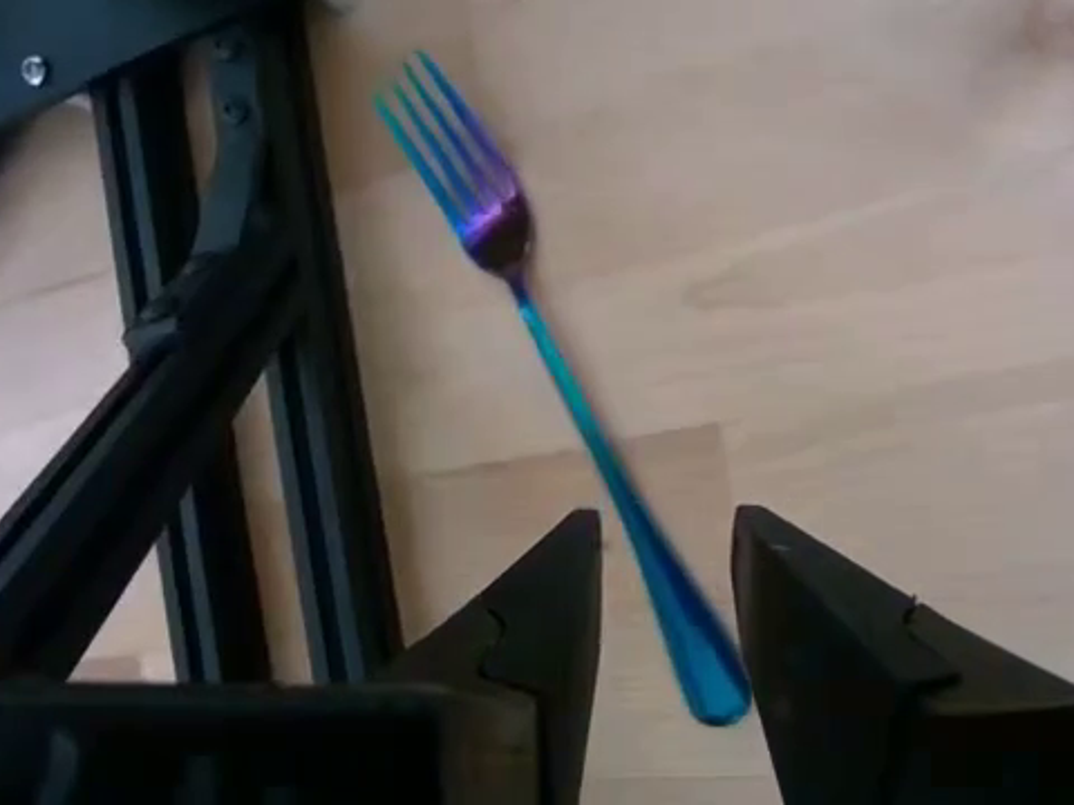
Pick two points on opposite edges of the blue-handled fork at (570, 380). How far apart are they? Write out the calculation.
Real size ≈ 21.9 cm
Edge pixels: (406, 64), (745, 715)
Size in the image = √((745 − 406)² + (715 − 64)²) = 734 px
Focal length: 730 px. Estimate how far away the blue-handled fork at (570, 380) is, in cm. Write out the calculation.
Distance = focal length × real size ÷ size in the image = 730 × 21.9 ÷ 734 = 21.8 cm
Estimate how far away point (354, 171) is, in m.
0.236
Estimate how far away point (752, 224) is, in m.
0.195
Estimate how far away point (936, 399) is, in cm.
18.1
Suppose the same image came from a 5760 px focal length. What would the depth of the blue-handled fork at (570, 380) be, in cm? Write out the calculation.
Distance = focal length × real size ÷ size in the image = 5760 × 21.9 ÷ 734 = 171.9 cm
